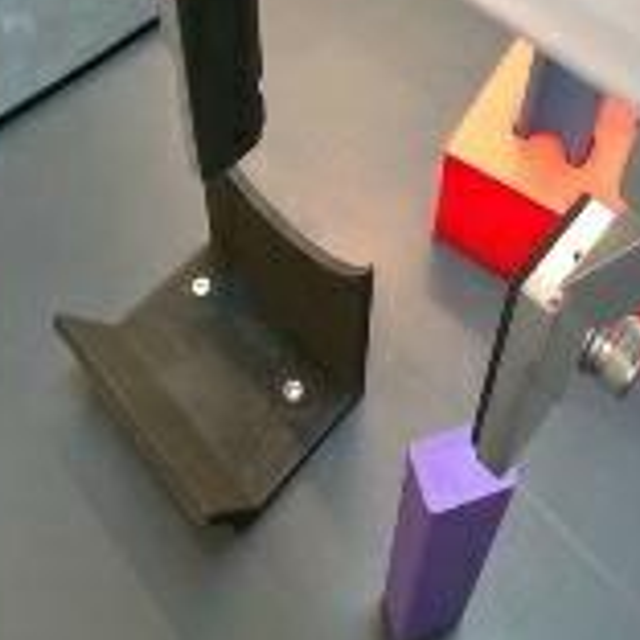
How far are the surface at (x=63, y=621) and the surface at (x=588, y=469) from each other?
Answer: Approx. 10.3 inches
For the log: distance between the surface at (x=285, y=211) and the surface at (x=145, y=445)?
Answer: Approx. 6.5 inches
Judge whether the surface at (x=289, y=326) lies more than 30 inches away from the camera.
Answer: No
